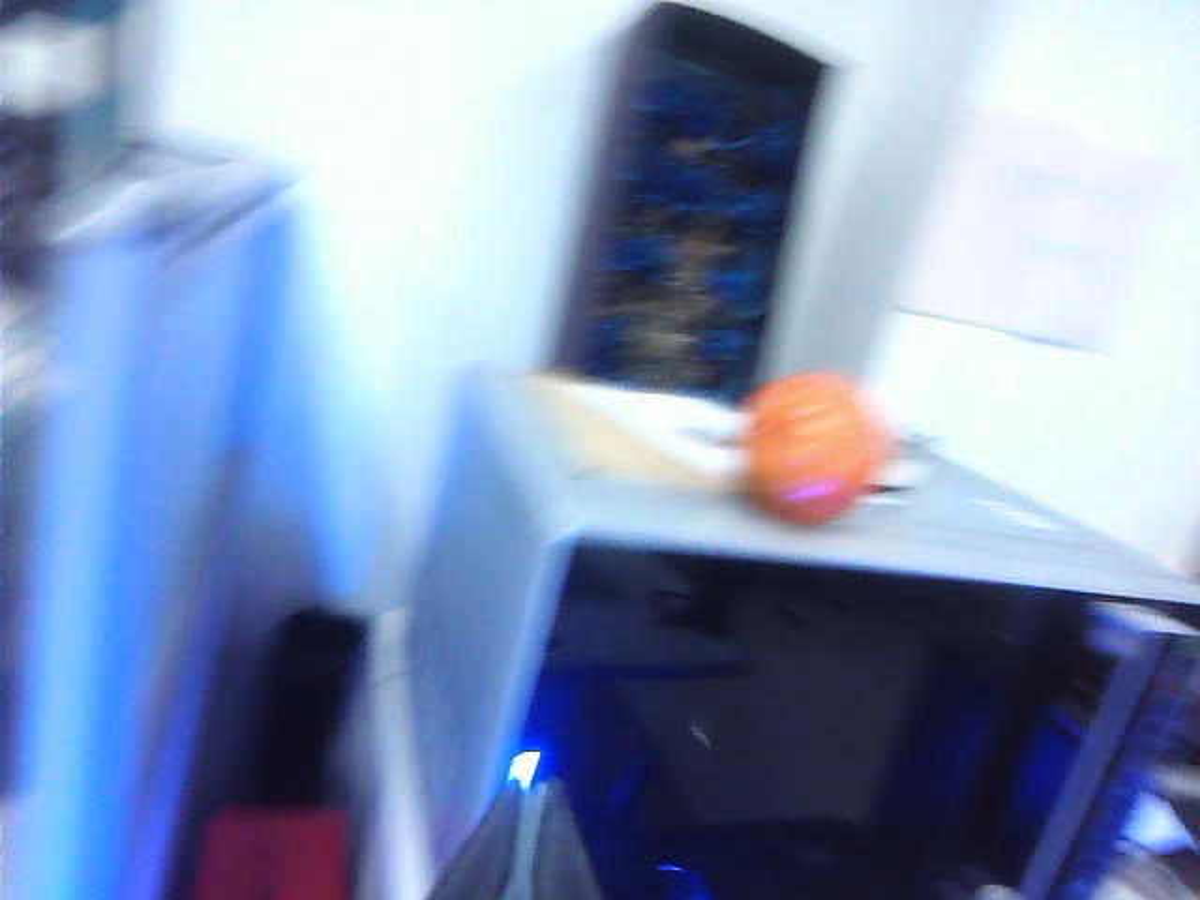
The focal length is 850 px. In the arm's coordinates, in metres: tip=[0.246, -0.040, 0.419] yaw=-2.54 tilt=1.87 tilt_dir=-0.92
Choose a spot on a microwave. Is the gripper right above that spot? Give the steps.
Microwave: at (788, 696)
Where the gripper would land: below the image
Gap right in the image: about 0.122 m
Gap up in the image: about 0.308 m
Image right, in the arm's axes = (cos(yaw), sin(yaw)) = (cos(-2.54), sin(-2.54)) = (-0.824, -0.566)
Image up, in the arm's axes = (-sin(yaw), cos(yaw)) = (0.566, -0.824)
Move = gap right * image right + gap up * image up = 0.122 * (-0.824, -0.566) + 0.308 * (0.566, -0.824) = (0.074, -0.323) m
Goal = tip + move = (0.246, -0.040) + (0.074, -0.323) = (0.320, -0.363) m
Length of the move = sqrt(0.074^2 + (-0.323)^2) = 0.331 m
Lined up (within 0.02 m)? 0.331 >= 0.02, so no
